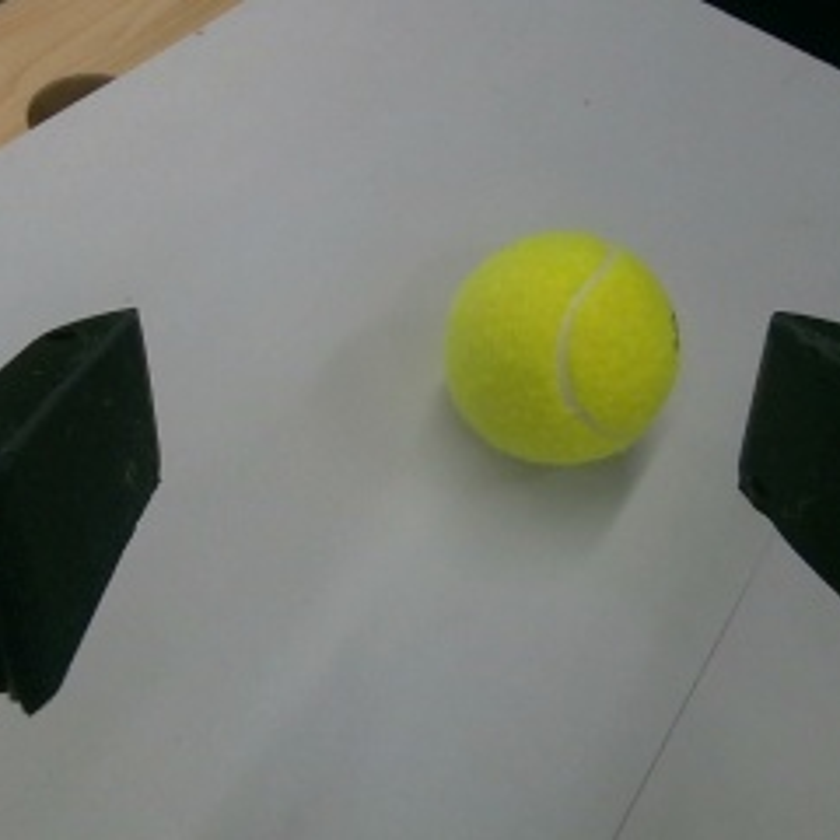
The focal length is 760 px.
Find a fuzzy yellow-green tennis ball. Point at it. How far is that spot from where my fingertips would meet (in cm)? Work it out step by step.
Where the fingertips would meet: pixel (435, 387), depth ≈ 10.8 cm
Fuzzy yellow-green tennis ball: pixel (565, 341), depth ≈ 19.1 cm
Ahead = object depth − fingertip depth = 19.1 − 10.8 = 8.3 cm
Right of the fingertips ≈ 3.6 cm
Down from the fingertips ≈ -1.5 cm
Straight-line distance = √(ahead² + right² + down²) = √(8.3² + 3.6² + (-1.5)²) = 9.2 cm
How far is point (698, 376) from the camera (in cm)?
26.5
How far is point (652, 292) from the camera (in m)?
0.20
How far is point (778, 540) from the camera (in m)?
0.24
